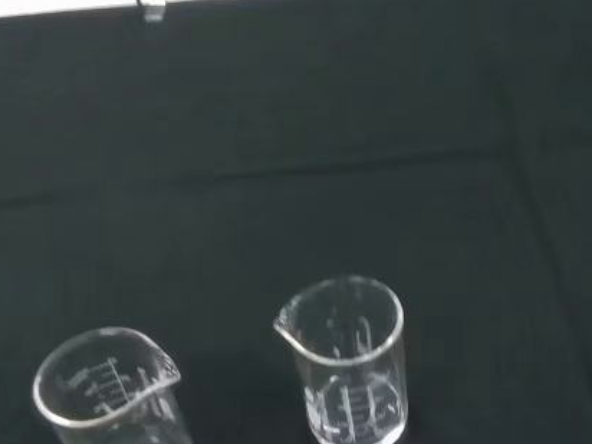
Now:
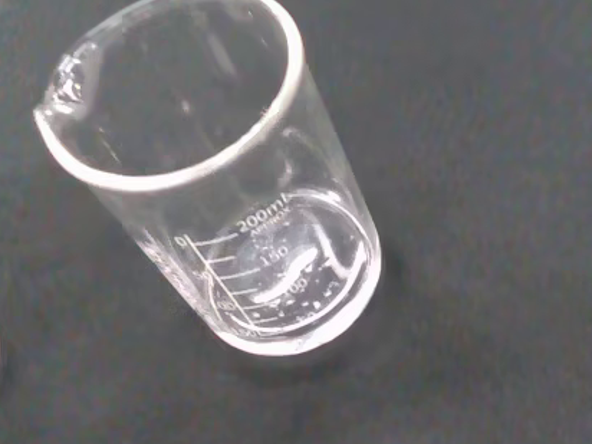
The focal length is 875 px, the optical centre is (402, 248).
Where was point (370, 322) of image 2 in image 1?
[403, 440]
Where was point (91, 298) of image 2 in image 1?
[243, 425]
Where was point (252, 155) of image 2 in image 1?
[383, 351]
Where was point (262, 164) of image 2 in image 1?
[385, 355]
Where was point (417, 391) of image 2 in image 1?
out of view
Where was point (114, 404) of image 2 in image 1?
out of view
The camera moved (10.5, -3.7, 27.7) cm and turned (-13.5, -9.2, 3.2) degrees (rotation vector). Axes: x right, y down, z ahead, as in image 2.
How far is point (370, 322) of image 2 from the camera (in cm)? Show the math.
In image 1: (403, 440)
Lens distortion: small
With the camera's turn undone = (403, 440) rotated by (13.5, 9.2, -3.2) degrees = (549, 227)
Disparity in x = 549 - 370 = 179 px
Pixels from centre = 549 - 402 = 147 px
Depth = (focal length * move right - pixels from centre * move ahead) / disparity = (875 * 10.5 - 147 * 27.7) / 179 = (9187.5 - 4071.9) / 179 = 5115.6 / 179 = 28.6 cm
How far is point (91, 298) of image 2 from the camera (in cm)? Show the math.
In image 1: (243, 425)
Lens distortion: small
With the camera's turn undone = (243, 425) rotated by (13.5, 9.2, -3.2) degrees = (392, 219)
Disparity in x = 392 - 91 = 301 px
Pixels from centre = 392 - 402 = -10 px
Depth = (focal length * move right - pixels from centre * move ahead) / disparity = (875 * 10.5 - (-10) * 27.7) / 301 = (9187.5 - (-277)) / 301 = 9464.5 / 301 = 31.4 cm
